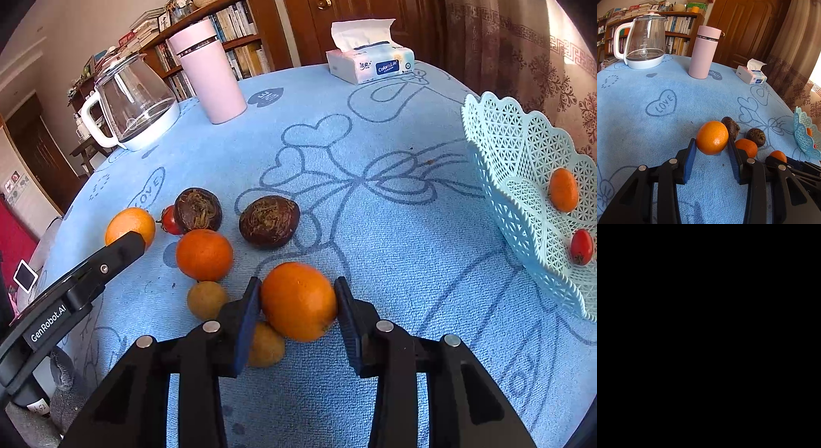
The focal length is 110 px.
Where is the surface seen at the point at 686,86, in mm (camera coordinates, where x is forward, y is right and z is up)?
(258, -56, 65)

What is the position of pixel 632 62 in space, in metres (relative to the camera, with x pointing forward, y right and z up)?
(0.244, -0.243, 0.158)

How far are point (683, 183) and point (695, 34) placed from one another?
1181 millimetres

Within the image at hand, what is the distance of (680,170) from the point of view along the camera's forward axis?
68 millimetres

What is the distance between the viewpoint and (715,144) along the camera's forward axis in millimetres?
104

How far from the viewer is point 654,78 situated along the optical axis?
24.4 cm

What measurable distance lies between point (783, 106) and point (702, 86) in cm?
33.2

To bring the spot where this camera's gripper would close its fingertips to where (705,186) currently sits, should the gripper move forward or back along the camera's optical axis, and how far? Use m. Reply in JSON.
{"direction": "back", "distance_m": 0.021}

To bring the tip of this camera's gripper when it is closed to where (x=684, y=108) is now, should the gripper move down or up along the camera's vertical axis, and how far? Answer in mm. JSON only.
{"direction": "up", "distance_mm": 44}

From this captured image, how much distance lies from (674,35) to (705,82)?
95.6 centimetres

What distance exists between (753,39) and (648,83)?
125.9 centimetres

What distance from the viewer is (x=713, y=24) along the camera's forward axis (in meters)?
0.900

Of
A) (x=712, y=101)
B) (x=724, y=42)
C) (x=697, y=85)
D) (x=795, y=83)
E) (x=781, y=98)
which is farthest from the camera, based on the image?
(x=724, y=42)

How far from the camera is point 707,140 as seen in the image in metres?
0.104

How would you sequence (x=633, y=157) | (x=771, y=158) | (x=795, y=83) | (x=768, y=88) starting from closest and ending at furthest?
(x=633, y=157)
(x=771, y=158)
(x=768, y=88)
(x=795, y=83)

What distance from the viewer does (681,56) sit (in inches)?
16.50

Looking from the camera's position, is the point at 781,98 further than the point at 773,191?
Yes

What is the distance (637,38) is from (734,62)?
3.775ft

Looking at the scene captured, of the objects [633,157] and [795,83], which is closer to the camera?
[633,157]

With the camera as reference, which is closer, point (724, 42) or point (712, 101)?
point (712, 101)

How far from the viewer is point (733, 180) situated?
0.123m

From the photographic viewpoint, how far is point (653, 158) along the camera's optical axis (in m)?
0.116

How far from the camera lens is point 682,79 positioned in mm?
276

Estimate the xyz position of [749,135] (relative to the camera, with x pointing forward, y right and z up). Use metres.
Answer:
(0.179, 0.073, -0.042)

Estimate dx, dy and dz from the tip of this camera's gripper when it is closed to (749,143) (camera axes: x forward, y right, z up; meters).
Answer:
(0.011, 0.055, -0.008)

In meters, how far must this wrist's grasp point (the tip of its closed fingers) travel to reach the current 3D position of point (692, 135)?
0.044

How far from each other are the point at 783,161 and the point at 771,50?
116.3cm
